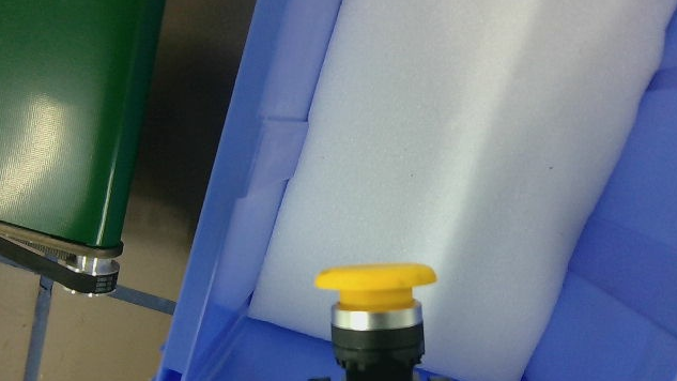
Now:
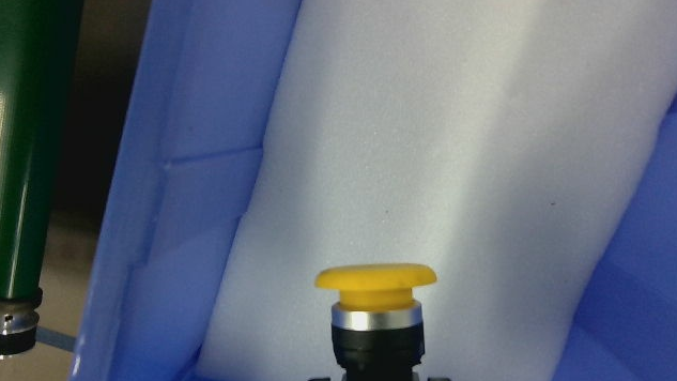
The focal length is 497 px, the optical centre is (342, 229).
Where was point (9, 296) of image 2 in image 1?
[98, 244]
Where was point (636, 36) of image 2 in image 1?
[620, 27]
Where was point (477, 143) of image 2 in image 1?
[488, 117]
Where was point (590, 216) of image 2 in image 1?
[582, 178]
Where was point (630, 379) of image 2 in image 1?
[614, 305]
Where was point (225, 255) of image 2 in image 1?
[275, 212]
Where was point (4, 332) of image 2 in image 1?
[94, 273]
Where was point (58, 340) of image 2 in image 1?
[121, 293]
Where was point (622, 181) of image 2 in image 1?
[609, 148]
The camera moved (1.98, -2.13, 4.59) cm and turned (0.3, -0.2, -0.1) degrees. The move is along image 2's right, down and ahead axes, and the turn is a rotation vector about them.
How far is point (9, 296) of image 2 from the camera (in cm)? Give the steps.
Same point in image 1: (98, 244)
Lens distortion: small
With the camera's turn undone = (98, 244) rotated by (-0.3, 0.2, 0.1) degrees = (100, 246)
Shift in x = 100 - 9 = 91 px
Pixels from centre = 100 - 342 = -242 px
Depth = (focal length * move right - pixels from centre * move ahead) / shift = (497 * 1.98 - (-242) * 4.59) / 91 = (984.06 - (-1110.78)) / 91 = 2094.84 / 91 = 23.0 cm
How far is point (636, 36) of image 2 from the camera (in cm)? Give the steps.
Same point in image 1: (620, 27)
Lens distortion: small
With the camera's turn undone = (620, 27) rotated by (-0.3, 0.2, 0.1) degrees = (622, 30)
Shift in x = 622 - 636 = -14 px
Pixels from centre = 622 - 342 = 280 px
Depth = (focal length * move right - pixels from centre * move ahead) / shift = (497 * 1.98 - 280 * 4.59) / (-14) = (984.06 - 1285.2) / (-14) = -301.14 / (-14) = 21.5 cm
